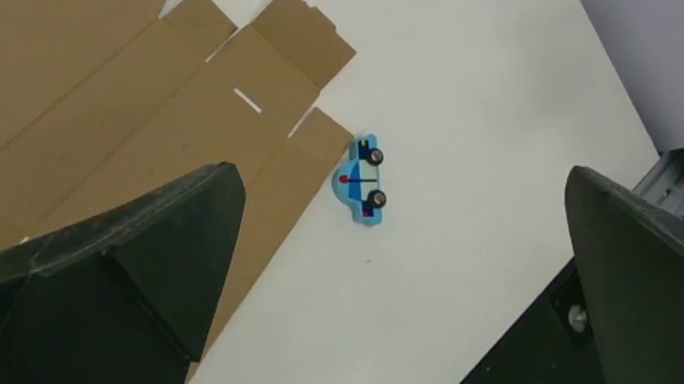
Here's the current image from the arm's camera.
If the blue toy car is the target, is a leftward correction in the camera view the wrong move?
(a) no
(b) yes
(a)
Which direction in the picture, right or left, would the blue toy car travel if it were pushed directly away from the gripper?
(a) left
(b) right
(a)
